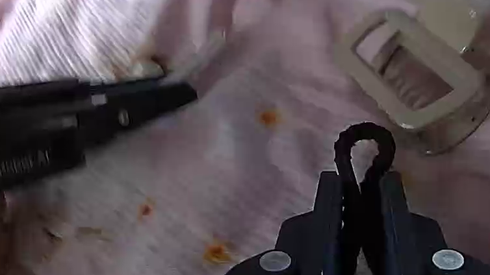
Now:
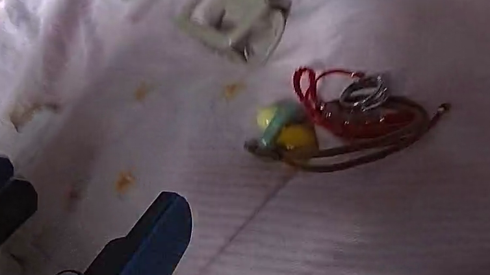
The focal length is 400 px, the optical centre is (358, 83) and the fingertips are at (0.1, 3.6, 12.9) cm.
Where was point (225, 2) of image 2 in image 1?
[406, 38]
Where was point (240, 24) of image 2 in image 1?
[431, 94]
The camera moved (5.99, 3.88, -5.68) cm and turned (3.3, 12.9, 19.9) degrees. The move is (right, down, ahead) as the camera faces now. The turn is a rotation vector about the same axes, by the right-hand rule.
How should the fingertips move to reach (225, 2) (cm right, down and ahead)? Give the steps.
In image 1: (406, 38)
Lens distortion: too large to triangulate
Depth: about 21.5 cm
Right of the camera: about -7.6 cm
Down from the camera: about -4.6 cm
From the fingertips = (right, down, depth) - fingertips = (-7.6, -4.6, 21.5) - (0.1, 3.6, 12.9) = (-7.7, -8.2, 8.6) cm
Between the fingers? no
